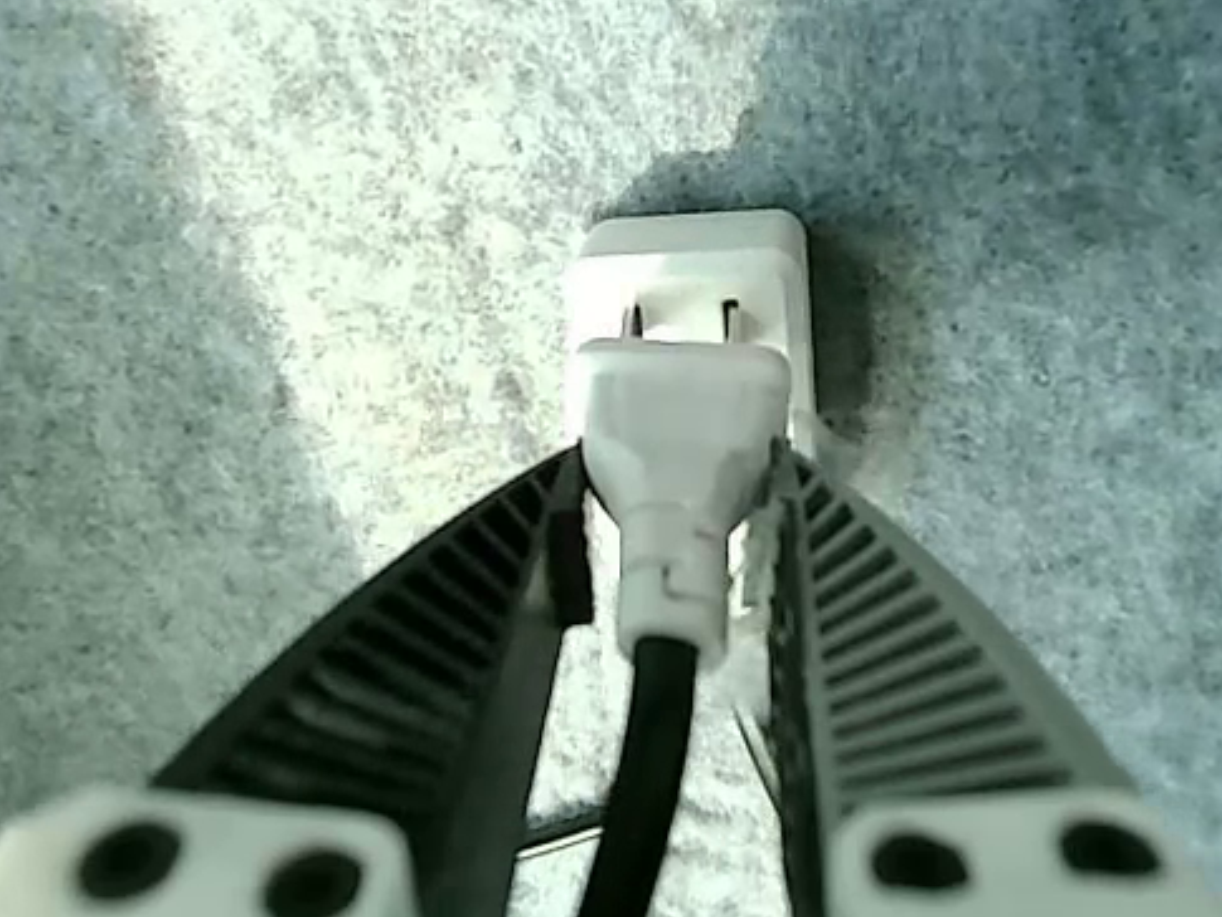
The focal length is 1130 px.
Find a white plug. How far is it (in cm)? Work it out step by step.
Pixel: (686, 421)
Edges: (679, 343), (697, 645)
Span in the image = sqrt((697 - 679)^2 + (645 - 343)^2) = 303 px
Real span ≈ 3.2 cm
Distance from the camera = focal length * real span / span in the image = 1130 * 3.2 / 303 = 11.9 cm
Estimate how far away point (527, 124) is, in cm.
15.1
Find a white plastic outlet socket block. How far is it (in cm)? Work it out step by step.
Pixel: (679, 265)
Edges: (570, 331), (810, 331)
Span in the image = 810 - 570 = 240 px
Real span ≈ 3.0 cm
Distance from the camera = focal length * real span / span in the image = 1130 * 3.0 / 240 = 14.1 cm
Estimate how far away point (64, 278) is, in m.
0.171
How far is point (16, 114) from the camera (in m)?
0.162
